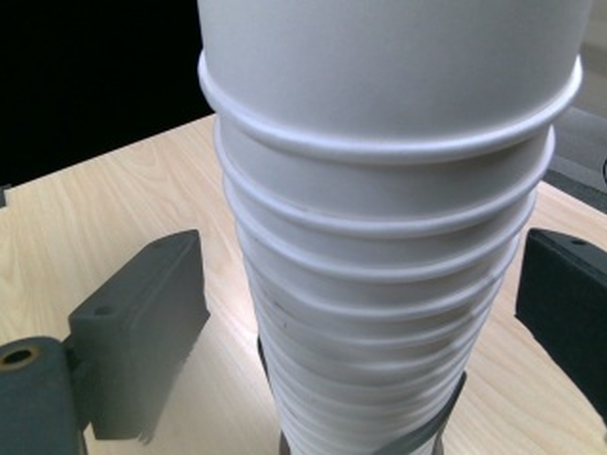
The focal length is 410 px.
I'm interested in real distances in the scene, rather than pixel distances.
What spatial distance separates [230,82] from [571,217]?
17.45 inches

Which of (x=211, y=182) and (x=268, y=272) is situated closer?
(x=268, y=272)

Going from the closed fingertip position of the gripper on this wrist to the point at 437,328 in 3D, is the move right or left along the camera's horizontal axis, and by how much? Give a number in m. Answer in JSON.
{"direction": "right", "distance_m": 0.022}

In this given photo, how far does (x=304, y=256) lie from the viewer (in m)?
0.095

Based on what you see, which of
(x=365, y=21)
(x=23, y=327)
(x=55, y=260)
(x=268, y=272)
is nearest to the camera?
(x=365, y=21)

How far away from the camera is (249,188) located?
0.308 ft

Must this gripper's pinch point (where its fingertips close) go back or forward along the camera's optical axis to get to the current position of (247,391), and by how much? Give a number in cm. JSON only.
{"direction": "forward", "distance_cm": 20.3}

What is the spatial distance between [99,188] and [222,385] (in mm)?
319

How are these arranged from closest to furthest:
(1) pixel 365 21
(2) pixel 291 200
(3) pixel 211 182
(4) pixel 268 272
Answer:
(1) pixel 365 21
(2) pixel 291 200
(4) pixel 268 272
(3) pixel 211 182

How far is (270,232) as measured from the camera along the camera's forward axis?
0.324ft

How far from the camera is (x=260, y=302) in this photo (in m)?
0.132

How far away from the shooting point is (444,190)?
0.256ft

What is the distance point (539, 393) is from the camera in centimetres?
29.2

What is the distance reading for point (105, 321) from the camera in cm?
6.5

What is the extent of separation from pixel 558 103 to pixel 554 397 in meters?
0.290

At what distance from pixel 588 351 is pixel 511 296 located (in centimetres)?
30.8

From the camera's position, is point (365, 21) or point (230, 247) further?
point (230, 247)

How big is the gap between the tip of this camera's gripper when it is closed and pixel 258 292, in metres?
0.035

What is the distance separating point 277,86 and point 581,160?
1.697m

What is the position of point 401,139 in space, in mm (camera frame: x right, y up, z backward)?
(17, 15, -71)

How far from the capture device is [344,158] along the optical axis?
0.074 m

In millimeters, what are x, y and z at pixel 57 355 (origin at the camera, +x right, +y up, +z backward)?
(-36, -19, -62)

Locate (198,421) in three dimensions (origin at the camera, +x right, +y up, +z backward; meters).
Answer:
(-0.076, -0.141, -0.302)

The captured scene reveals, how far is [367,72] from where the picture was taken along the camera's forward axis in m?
0.061

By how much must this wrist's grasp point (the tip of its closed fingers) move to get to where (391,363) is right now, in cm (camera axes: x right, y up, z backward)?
(1.2, -3.4, -0.9)
